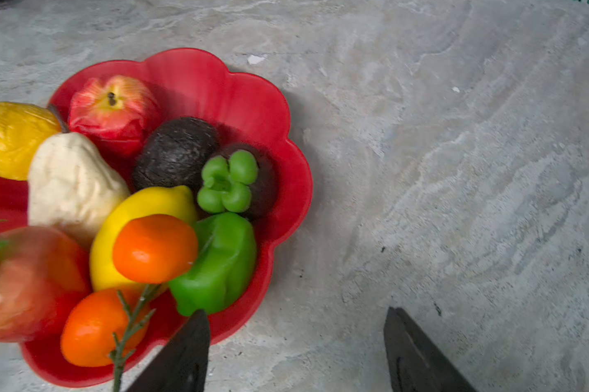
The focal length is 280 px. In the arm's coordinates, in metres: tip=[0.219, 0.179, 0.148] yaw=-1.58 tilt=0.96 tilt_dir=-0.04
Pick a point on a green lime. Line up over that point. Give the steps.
Green lime: at (219, 264)
Where the gripper would land: (286, 324)
Gap right in the picture ≈ -0.042 m
Gap up in the picture ≈ 0.031 m
Picture right, in the arm's axes = (cos(yaw), sin(yaw)) = (cos(-1.58), sin(-1.58)) = (-0.009, -1.000)
Picture up, in the arm's axes = (-sin(yaw), cos(yaw)) = (1.000, -0.009)
Move = gap right * picture right + gap up * picture up = -0.042 * (-0.009, -1.000) + 0.031 * (1.000, -0.009) = (0.031, 0.042) m
New position = tip + move = (0.219, 0.179) + (0.031, 0.042) = (0.250, 0.221) m
Distance to move = sqrt(0.031^2 + 0.042^2) = 0.052 m
Lined up to begin with (within 0.02 m)? 0.052 >= 0.02, so no
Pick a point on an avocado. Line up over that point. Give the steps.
Avocado: at (175, 153)
Where the gripper would land: (286, 324)
Gap right in the picture ≈ -0.089 m
Gap up in the picture ≈ 0.112 m
Picture right, in the arm's axes = (cos(yaw), sin(yaw)) = (cos(-1.58), sin(-1.58)) = (-0.009, -1.000)
Picture up, in the arm's axes = (-sin(yaw), cos(yaw)) = (1.000, -0.009)
Move = gap right * picture right + gap up * picture up = -0.089 * (-0.009, -1.000) + 0.112 * (1.000, -0.009) = (0.113, 0.088) m
New position = tip + move = (0.219, 0.179) + (0.113, 0.088) = (0.332, 0.267) m
Distance to move = sqrt(0.113^2 + 0.088^2) = 0.143 m
Lined up to begin with (within 0.02 m)? 0.143 >= 0.02, so no
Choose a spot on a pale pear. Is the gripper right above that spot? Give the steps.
Pale pear: at (72, 182)
Where the gripper would land: (286, 324)
Gap right in the picture ≈ -0.148 m
Gap up in the picture ≈ 0.081 m
Picture right, in the arm's axes = (cos(yaw), sin(yaw)) = (cos(-1.58), sin(-1.58)) = (-0.009, -1.000)
Picture up, in the arm's axes = (-sin(yaw), cos(yaw)) = (1.000, -0.009)
Move = gap right * picture right + gap up * picture up = -0.148 * (-0.009, -1.000) + 0.081 * (1.000, -0.009) = (0.082, 0.147) m
New position = tip + move = (0.219, 0.179) + (0.082, 0.147) = (0.301, 0.326) m
Distance to move = sqrt(0.082^2 + 0.147^2) = 0.168 m
Lined up (within 0.02 m)? 0.168 >= 0.02, so no
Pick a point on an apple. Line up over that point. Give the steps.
Apple: at (112, 110)
Where the gripper would land: (286, 324)
Gap right in the picture ≈ -0.137 m
Gap up in the picture ≈ 0.139 m
Picture right, in the arm's axes = (cos(yaw), sin(yaw)) = (cos(-1.58), sin(-1.58)) = (-0.009, -1.000)
Picture up, in the arm's axes = (-sin(yaw), cos(yaw)) = (1.000, -0.009)
Move = gap right * picture right + gap up * picture up = -0.137 * (-0.009, -1.000) + 0.139 * (1.000, -0.009) = (0.140, 0.136) m
New position = tip + move = (0.219, 0.179) + (0.140, 0.136) = (0.359, 0.315) m
Distance to move = sqrt(0.140^2 + 0.136^2) = 0.195 m
Lined up to begin with (within 0.02 m)? 0.195 >= 0.02, so no
